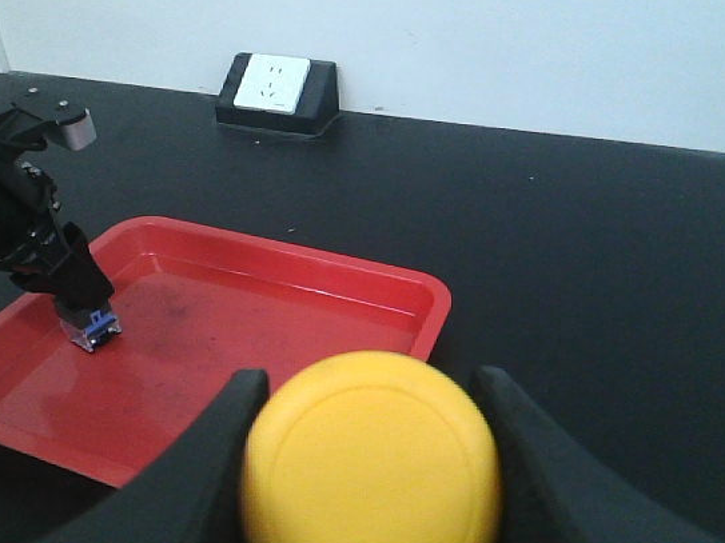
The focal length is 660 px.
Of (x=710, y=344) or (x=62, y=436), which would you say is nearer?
(x=62, y=436)

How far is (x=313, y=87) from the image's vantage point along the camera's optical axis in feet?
2.849

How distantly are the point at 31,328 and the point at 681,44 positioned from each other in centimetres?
72.3

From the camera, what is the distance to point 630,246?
64.2 cm

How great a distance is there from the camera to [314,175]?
0.772 m

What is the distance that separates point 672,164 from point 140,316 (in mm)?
611

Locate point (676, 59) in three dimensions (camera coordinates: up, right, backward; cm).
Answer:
(24.3, 35.8, -75.3)

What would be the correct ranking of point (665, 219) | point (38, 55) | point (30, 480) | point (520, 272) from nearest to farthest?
point (30, 480)
point (520, 272)
point (665, 219)
point (38, 55)

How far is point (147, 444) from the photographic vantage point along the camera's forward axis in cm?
45.7

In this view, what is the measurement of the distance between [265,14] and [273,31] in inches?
0.94

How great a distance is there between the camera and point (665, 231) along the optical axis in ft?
2.171

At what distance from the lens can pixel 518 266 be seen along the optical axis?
0.619 meters

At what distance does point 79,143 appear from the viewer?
447 millimetres

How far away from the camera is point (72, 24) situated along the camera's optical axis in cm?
99.5

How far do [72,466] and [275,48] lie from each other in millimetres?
659

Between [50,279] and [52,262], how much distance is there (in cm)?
1.6

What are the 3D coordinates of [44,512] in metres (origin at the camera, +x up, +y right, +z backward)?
(-0.150, -0.197, -0.421)

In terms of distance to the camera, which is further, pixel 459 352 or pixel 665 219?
pixel 665 219

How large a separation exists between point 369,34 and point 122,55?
0.399m

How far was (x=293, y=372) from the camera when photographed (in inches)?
20.06

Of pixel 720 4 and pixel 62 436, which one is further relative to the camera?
pixel 720 4

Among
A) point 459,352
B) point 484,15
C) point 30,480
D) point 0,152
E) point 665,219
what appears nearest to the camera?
point 0,152

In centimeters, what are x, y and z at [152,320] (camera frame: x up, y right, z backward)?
(-4.1, -17.6, -56.1)
